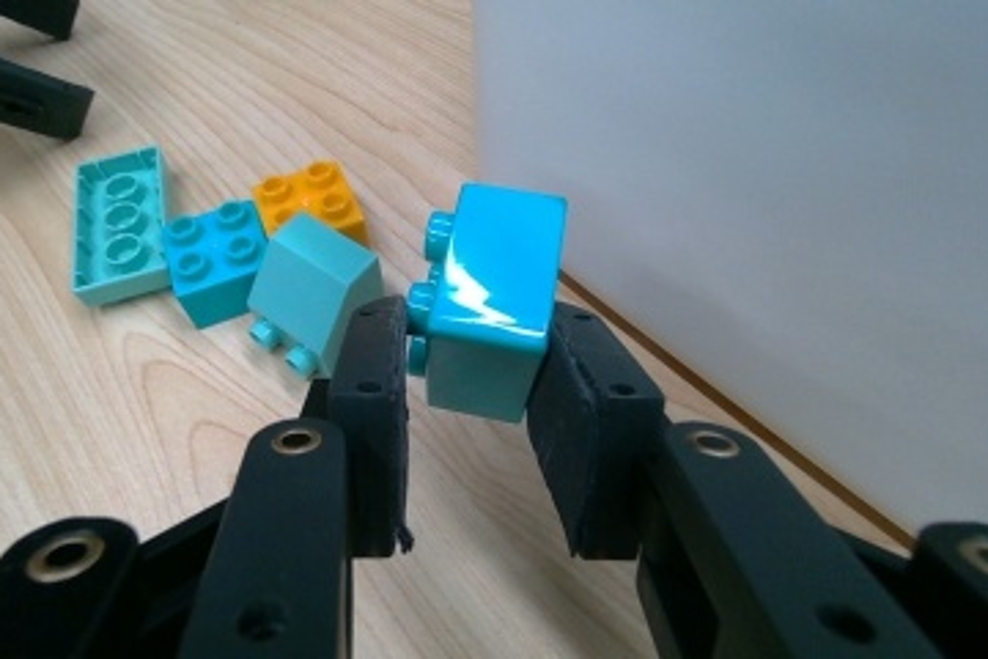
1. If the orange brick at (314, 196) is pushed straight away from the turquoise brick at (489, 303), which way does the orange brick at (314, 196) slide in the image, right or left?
left
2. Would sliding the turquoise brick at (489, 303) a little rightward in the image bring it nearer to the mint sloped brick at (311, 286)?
no
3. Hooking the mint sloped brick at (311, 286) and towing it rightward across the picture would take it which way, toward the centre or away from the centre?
toward the centre
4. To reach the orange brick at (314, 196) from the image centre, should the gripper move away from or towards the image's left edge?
towards
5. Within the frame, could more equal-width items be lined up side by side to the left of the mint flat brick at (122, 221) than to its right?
no
